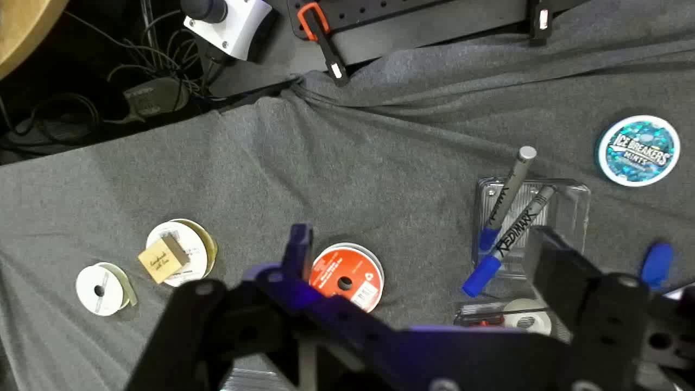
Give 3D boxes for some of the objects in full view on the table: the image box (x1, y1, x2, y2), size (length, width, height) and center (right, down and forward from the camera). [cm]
round mint container: [597, 115, 680, 187]; [7.9, 7.6, 1.9]; [32.7, -5.0, 45.3] cm

